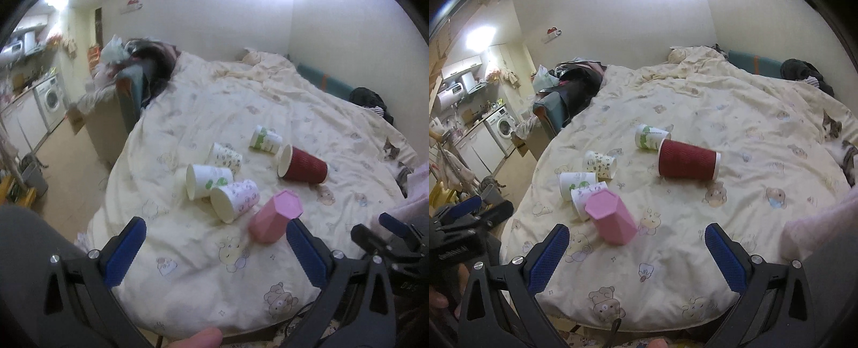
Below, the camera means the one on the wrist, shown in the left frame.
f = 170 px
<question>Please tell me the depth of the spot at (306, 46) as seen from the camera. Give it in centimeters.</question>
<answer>Approximately 114.1 centimeters.</answer>
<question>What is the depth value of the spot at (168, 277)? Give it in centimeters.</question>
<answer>Approximately 18.7 centimeters.</answer>
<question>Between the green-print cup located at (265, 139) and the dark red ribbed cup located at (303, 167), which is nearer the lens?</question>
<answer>The dark red ribbed cup.</answer>
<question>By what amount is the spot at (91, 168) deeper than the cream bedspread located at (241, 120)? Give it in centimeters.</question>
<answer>Approximately 46.7 centimeters.</answer>
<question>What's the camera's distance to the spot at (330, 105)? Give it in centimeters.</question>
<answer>Approximately 75.2 centimeters.</answer>
